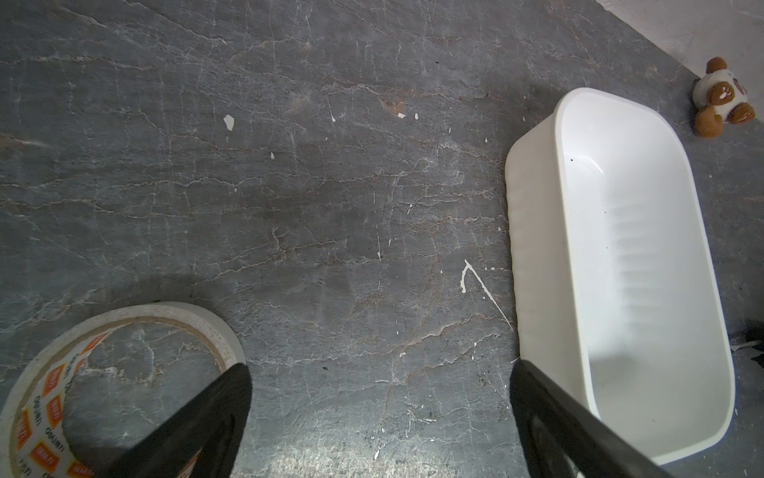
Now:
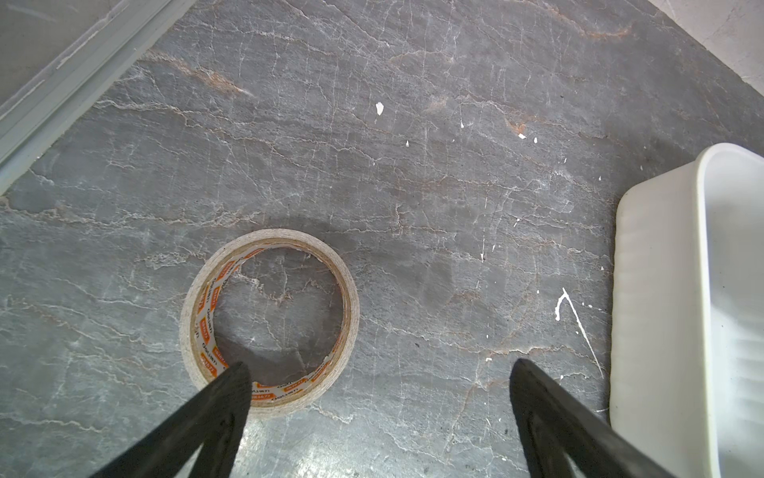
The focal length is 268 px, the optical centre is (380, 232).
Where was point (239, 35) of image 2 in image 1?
[5, 68]
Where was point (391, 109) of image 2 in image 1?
[245, 120]
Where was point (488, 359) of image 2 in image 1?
[402, 354]
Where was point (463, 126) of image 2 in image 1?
[335, 119]
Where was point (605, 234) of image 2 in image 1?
[497, 194]
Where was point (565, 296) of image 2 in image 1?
[468, 267]
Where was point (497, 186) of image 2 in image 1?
[384, 176]
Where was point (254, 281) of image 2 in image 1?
[110, 370]
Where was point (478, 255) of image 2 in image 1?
[374, 254]
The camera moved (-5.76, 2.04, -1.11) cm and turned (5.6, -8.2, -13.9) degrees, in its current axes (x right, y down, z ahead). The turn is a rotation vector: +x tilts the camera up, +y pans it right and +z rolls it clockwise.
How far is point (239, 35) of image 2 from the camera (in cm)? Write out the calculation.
Match in image 1: (5, 68)
Lens distortion: small, but non-square pixels can throw off triangulation
Depth by eye ≈ 19.8 cm
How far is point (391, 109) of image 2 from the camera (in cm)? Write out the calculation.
Match in image 1: (245, 120)
Lens distortion: small, but non-square pixels can throw off triangulation
Depth by eye ≈ 21.3 cm
